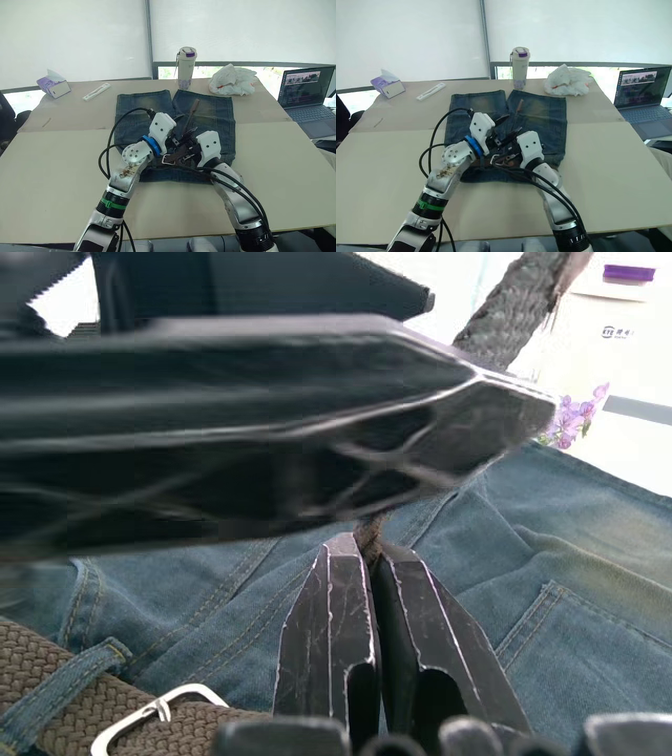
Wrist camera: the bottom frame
the buckle seen at x=158, y=713 depth value (m)	0.15
the spot at x=137, y=657 depth value (m)	0.18
the spot at x=508, y=413 depth value (m)	0.06
the spot at x=417, y=638 depth value (m)	0.06
the spot at x=602, y=385 depth value (m)	0.39
the spot at x=476, y=656 depth value (m)	0.06
the buckle seen at x=158, y=713 / the spot at x=137, y=657 distance (m)	0.04
nearer item, the spot at x=613, y=350 vs the spot at x=245, y=568	spot at x=245, y=568
